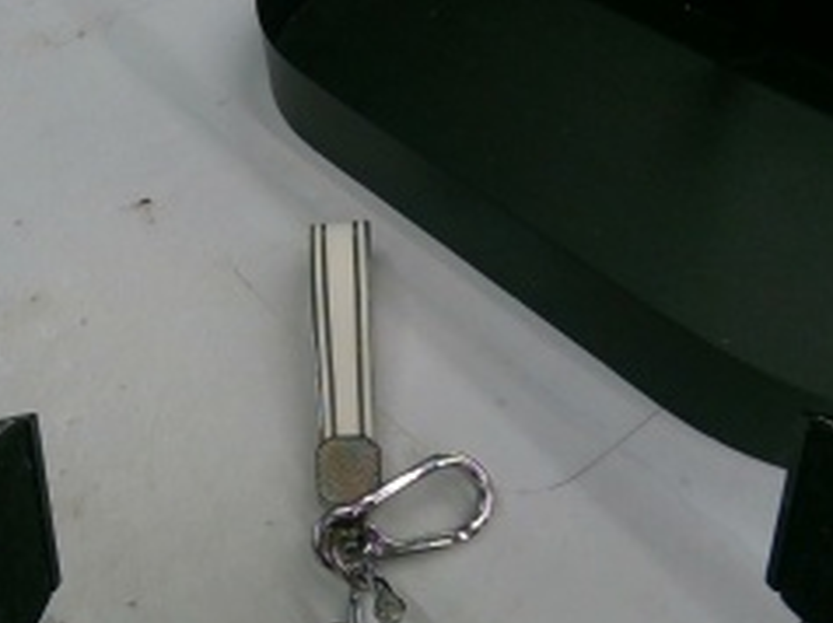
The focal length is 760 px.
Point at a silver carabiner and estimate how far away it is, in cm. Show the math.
Position in the image: (351, 544)
Edge pixels: (323, 560), (489, 477)
Size in the image = sqrt((489 - 323)**2 + (560 - 477)**2) = 186 px
Actual size ~ 4.6 cm
Distance = focal length * actual size / size in the image = 760 * 4.6 / 186 = 18.8 cm
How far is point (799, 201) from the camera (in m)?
0.233
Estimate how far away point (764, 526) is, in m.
0.181
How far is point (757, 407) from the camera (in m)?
0.179
